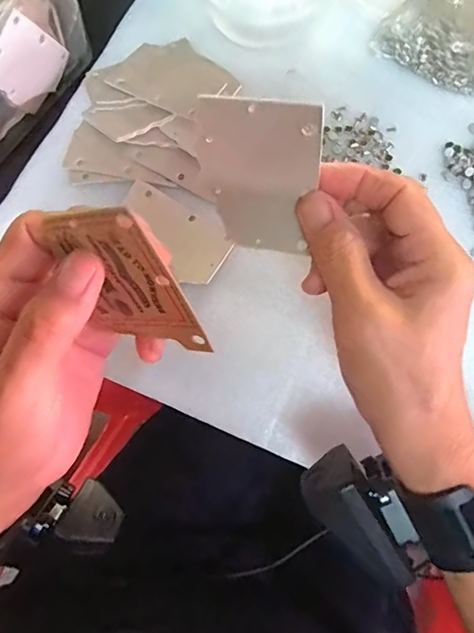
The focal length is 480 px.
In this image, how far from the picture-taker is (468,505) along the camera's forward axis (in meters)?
0.20

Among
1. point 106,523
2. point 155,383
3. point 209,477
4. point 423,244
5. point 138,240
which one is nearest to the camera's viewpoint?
point 138,240

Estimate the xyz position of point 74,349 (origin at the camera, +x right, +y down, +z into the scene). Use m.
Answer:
(-0.077, 0.015, 0.234)

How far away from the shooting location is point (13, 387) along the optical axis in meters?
0.18

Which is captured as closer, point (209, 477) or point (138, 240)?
point (138, 240)

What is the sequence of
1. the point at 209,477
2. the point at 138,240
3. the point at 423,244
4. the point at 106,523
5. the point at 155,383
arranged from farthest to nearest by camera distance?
the point at 209,477 > the point at 155,383 > the point at 106,523 > the point at 423,244 > the point at 138,240

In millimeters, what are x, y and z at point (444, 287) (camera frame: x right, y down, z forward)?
(85, -12, 192)

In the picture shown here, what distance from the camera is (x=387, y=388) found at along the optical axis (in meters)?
0.20

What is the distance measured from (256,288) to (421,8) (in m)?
0.24

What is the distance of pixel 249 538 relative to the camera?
0.42 m

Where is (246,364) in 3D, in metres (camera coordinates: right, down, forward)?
(0.006, 0.030, 0.316)

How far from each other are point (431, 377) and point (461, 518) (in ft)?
0.20

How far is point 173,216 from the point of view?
0.34 m

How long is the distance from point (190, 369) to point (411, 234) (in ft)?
0.57

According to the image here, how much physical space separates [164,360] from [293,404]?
0.291 feet

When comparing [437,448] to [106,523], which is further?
[106,523]

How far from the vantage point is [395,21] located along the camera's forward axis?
0.34 metres

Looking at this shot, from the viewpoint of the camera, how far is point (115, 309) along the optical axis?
216 millimetres

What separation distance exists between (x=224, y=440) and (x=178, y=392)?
0.20 m

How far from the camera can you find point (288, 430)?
0.989ft

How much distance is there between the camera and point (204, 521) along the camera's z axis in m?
0.43

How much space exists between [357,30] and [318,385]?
0.29 m

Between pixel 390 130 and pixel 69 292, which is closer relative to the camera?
pixel 69 292
